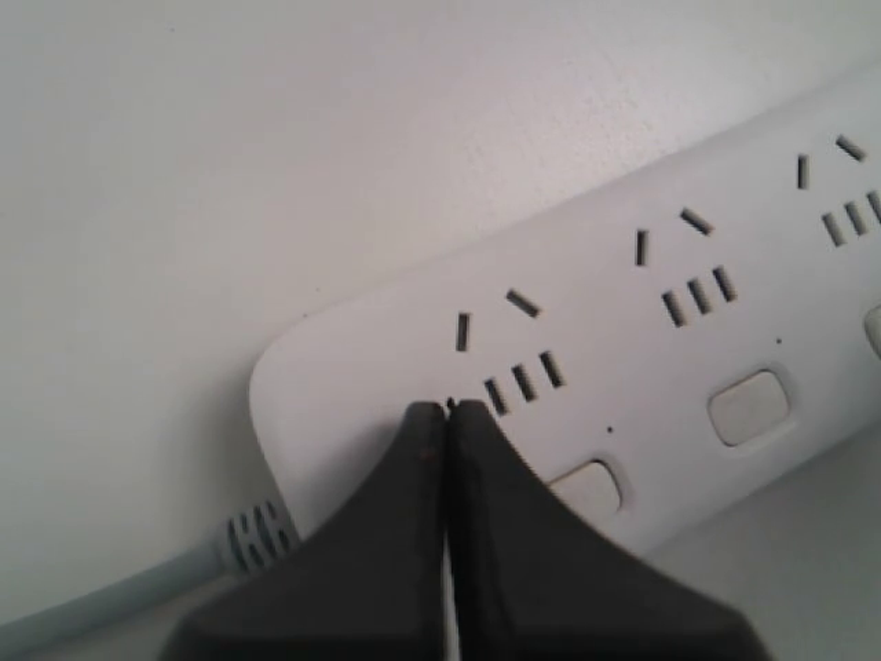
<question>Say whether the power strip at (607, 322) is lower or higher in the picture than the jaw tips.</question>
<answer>higher</answer>
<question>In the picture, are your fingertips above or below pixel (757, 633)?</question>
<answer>above</answer>
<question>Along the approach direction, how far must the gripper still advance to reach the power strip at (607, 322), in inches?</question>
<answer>1.1 inches</answer>
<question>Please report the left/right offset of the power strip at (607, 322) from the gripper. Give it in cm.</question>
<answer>3.3 centimeters right</answer>
